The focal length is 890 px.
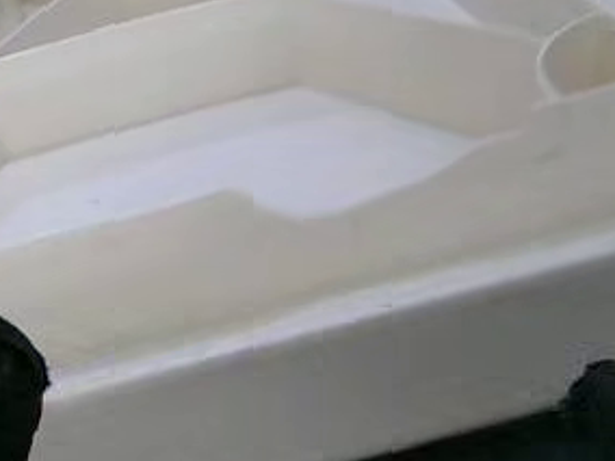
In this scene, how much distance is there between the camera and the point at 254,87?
25.5 cm

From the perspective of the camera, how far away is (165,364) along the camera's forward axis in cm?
13.0

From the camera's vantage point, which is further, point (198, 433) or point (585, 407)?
point (198, 433)

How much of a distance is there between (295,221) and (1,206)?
110mm

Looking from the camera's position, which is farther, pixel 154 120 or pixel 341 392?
pixel 154 120

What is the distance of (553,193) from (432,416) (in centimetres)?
4.5

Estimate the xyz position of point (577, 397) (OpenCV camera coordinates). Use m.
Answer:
(0.031, 0.020, 0.104)

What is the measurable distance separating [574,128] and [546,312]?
36mm

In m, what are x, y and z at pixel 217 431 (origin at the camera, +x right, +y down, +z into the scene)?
(-0.014, 0.032, 0.136)

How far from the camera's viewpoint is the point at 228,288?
15.8cm

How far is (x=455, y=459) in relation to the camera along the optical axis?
14.5 centimetres

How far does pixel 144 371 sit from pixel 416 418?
45 millimetres

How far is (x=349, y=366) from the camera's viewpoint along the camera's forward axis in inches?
5.30

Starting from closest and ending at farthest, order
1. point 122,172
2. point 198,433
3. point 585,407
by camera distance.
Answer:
point 585,407
point 198,433
point 122,172

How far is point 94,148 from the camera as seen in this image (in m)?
0.249

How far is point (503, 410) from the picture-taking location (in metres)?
0.144

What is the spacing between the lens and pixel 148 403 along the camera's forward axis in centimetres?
13.1

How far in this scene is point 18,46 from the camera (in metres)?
0.260

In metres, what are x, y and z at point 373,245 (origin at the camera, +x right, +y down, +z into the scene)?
(0.011, 0.003, 0.158)

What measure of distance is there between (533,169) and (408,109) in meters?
0.082

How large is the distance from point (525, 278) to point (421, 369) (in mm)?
21

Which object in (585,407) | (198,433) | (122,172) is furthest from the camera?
(122,172)
